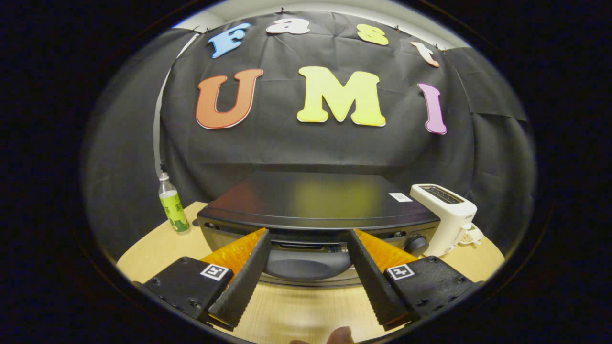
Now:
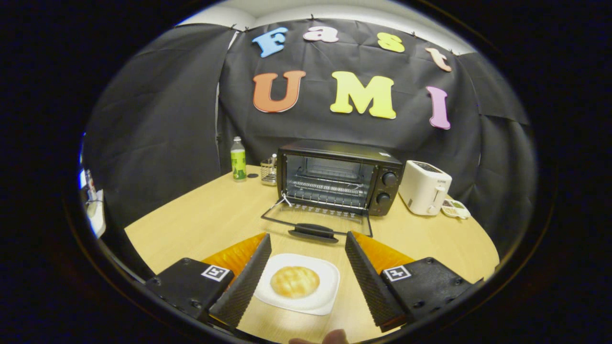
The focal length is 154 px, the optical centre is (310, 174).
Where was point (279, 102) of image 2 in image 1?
[228, 113]
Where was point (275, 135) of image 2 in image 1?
[224, 162]
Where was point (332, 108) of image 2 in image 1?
[299, 116]
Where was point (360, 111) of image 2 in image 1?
[339, 118]
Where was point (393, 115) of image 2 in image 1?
[382, 122]
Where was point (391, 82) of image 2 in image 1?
[376, 78]
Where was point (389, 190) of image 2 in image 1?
hidden
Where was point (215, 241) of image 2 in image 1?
out of view
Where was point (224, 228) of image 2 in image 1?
out of view
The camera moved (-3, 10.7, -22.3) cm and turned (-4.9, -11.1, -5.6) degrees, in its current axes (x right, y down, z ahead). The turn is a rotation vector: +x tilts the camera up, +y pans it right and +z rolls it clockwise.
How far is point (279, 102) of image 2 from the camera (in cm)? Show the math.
In image 1: (228, 113)
Lens distortion: too large to triangulate
Depth ~ 73.4 cm
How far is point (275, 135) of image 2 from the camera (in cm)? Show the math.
In image 1: (224, 162)
Lens distortion: too large to triangulate
Depth ~ 78.1 cm
